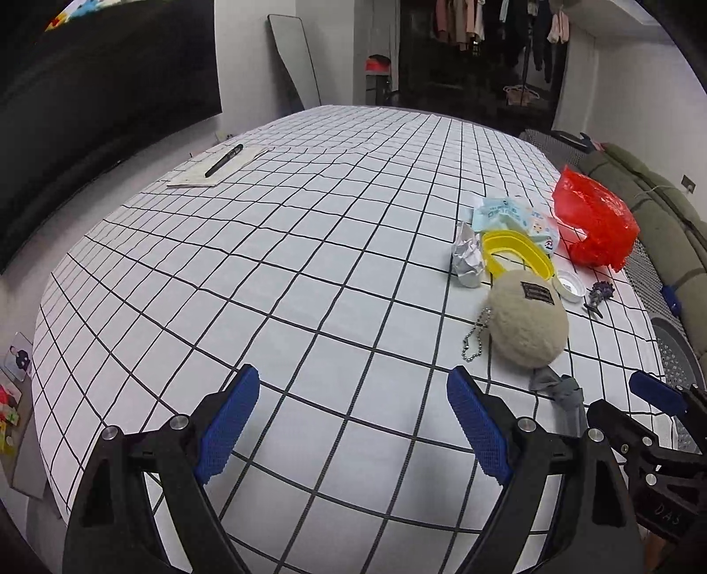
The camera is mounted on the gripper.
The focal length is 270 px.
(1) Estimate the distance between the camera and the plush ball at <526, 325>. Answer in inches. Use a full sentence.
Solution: Relative to the camera, the plush ball at <526, 325> sits at a depth of 5.4 in.
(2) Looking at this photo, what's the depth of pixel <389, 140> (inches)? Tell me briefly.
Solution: The depth of pixel <389, 140> is 19.4 in.
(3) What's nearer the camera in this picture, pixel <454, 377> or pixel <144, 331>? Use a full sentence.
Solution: In this photo, of pixel <454, 377> and pixel <144, 331>, the one closer to the camera is pixel <454, 377>.
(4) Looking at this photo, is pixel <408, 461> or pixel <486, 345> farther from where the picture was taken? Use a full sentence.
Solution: When pixel <408, 461> and pixel <486, 345> are compared by camera distance, the farther is pixel <486, 345>.
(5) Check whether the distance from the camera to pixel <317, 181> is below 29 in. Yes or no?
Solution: Yes.
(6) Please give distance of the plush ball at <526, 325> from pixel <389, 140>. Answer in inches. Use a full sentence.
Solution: The segment joining the plush ball at <526, 325> and pixel <389, 140> has a length of 19.4 in.
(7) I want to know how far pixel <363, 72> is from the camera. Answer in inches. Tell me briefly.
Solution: The camera is separated from pixel <363, 72> by 72.3 in.
